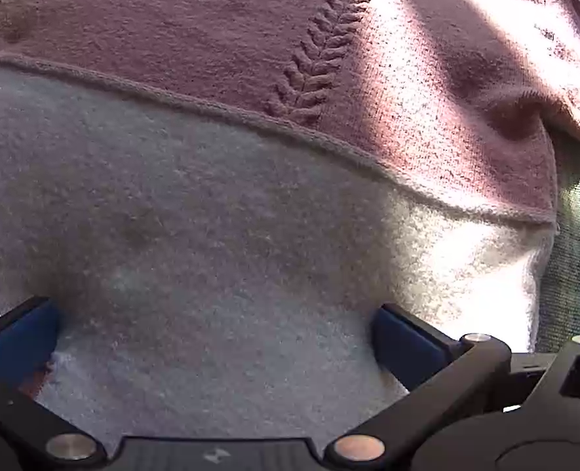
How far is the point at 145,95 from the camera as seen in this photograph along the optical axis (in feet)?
0.580

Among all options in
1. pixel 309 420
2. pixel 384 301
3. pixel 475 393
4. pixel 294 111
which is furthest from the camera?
pixel 294 111

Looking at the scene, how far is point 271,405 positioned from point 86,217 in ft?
0.272

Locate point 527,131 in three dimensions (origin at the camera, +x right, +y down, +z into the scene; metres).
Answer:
(0.105, -0.042, 0.192)

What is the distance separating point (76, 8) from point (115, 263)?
0.146m

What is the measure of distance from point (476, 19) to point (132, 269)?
21.9 centimetres

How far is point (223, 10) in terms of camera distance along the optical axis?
0.211 meters

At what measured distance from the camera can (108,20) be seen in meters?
0.201

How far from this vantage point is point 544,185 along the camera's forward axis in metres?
0.175

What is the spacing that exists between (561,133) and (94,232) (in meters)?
0.207

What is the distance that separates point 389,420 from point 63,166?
0.139 m

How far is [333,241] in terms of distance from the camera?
15.6 cm

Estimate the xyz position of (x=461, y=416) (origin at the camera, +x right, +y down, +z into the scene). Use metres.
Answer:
(0.029, 0.030, 0.074)

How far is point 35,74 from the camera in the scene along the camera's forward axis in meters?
0.180

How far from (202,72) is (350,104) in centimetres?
6.1

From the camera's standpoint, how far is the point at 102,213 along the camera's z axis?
0.492ft

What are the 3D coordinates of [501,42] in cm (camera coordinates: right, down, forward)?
(11.3, -9.6, 22.3)

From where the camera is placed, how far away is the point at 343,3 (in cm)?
22.5

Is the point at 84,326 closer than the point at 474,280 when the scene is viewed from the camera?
Yes

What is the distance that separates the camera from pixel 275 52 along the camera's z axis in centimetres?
19.8

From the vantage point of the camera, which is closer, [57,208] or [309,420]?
[309,420]

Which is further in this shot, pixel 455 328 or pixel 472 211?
pixel 472 211

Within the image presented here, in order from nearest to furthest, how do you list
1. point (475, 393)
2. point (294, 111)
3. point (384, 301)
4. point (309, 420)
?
1. point (475, 393)
2. point (309, 420)
3. point (384, 301)
4. point (294, 111)
